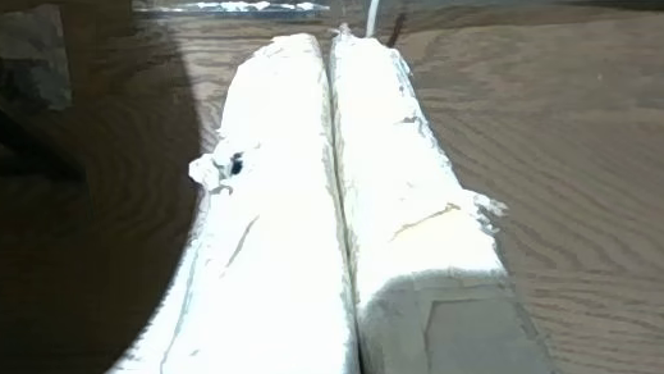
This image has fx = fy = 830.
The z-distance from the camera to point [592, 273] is 0.751 m.
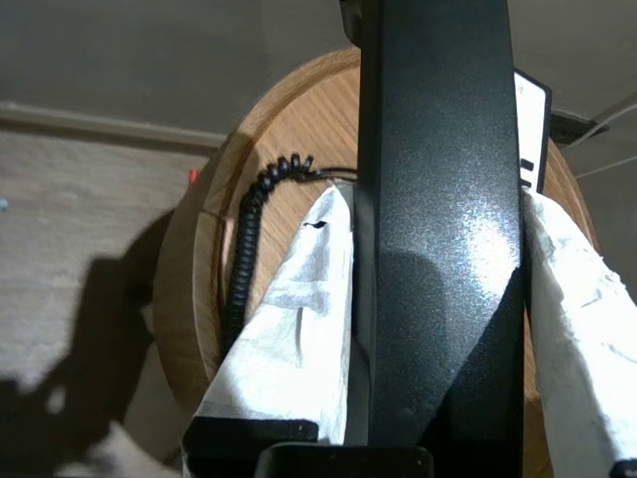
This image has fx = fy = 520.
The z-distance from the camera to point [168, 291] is 0.363 m.
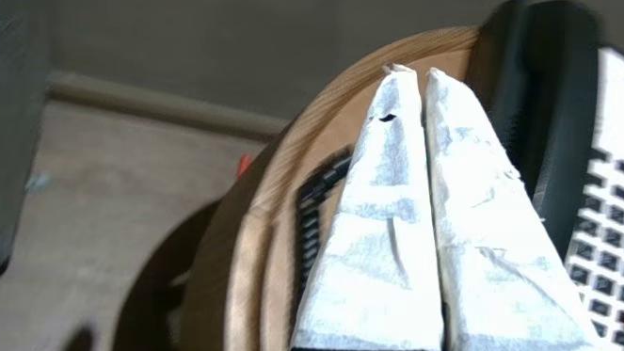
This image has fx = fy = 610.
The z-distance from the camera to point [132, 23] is 0.638 m.
